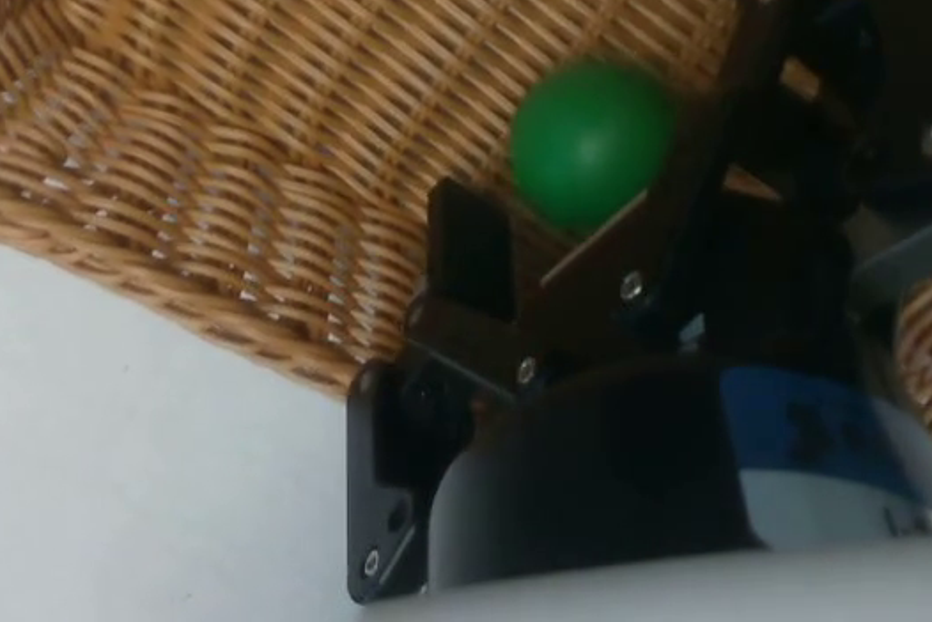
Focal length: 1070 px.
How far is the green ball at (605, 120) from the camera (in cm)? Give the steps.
True span ≈ 4.4 cm
Edges: (524, 202), (652, 74)
Span in pixels = √((652 - 524)² + (202 - 74)²) = 181 px
Distance = focal length · true span / span in pixels = 1070 · 4.4 / 181 = 26.0 cm
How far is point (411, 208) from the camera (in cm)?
31.0
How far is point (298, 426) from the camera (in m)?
0.364
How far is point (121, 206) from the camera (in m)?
0.266
